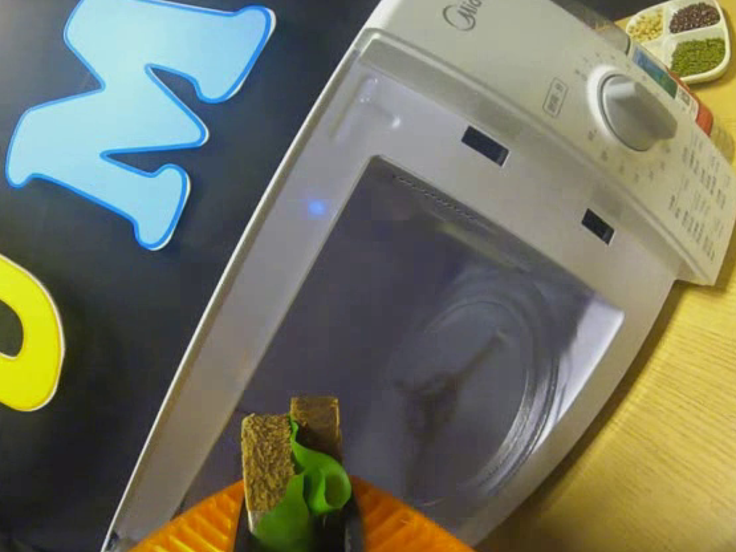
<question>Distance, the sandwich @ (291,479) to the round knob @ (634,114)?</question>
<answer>20.2 centimeters</answer>
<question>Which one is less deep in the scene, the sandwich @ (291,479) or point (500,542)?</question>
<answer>the sandwich @ (291,479)</answer>
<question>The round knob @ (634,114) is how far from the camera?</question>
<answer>14.7 centimeters</answer>
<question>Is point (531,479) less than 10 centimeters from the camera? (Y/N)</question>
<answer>N</answer>
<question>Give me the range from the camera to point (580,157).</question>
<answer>15.9 centimeters</answer>
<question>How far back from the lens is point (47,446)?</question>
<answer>51.9 centimeters</answer>
